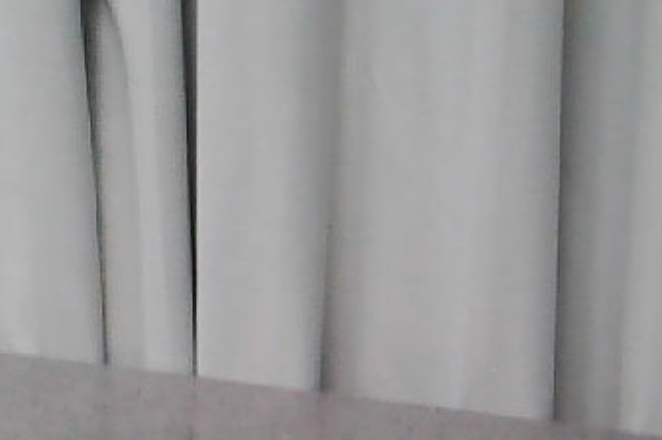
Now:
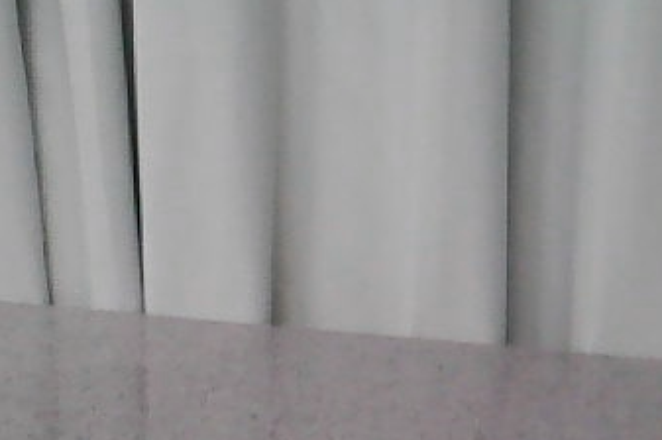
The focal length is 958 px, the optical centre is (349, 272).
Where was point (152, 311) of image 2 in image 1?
[203, 373]
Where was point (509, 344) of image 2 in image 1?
[557, 421]
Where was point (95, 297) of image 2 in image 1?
[148, 357]
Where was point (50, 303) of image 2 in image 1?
[105, 362]
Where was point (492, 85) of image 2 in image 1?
[544, 165]
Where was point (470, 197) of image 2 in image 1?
[520, 273]
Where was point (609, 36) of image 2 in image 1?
out of view
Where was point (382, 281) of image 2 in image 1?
[430, 353]
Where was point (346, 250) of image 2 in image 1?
[396, 320]
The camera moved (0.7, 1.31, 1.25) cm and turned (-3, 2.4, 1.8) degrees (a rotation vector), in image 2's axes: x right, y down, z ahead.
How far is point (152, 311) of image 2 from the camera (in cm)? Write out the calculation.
Match in image 1: (203, 373)
Lens distortion: small
Corrected for the turn = (203, 373) rotated by (3, -2.4, -1.8) degrees = (165, 328)
Shift in y = 328 - 311 = 17 px
Pixels from centre = 328 - 272 = 56 px
Depth = (focal length × move down - pixels from centre × move ahead) / shift = (958 × 1.31 - 56 × 1.25) / 17 = (1254.98 - 70) / 17 = 1184.98 / 17 = 69.7 cm
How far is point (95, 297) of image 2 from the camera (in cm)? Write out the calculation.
Match in image 1: (148, 357)
Lens distortion: small
Corrected for the turn = (148, 357) rotated by (3, -2.4, -1.8) degrees = (108, 314)
Shift in y = 314 - 297 = 17 px
Pixels from centre = 314 - 272 = 42 px
Depth = (focal length × move down - pixels from centre × move ahead) / shift = (958 × 1.31 - 42 × 1.25) / 17 = (1254.98 - 52.5) / 17 = 1202.48 / 17 = 70.7 cm
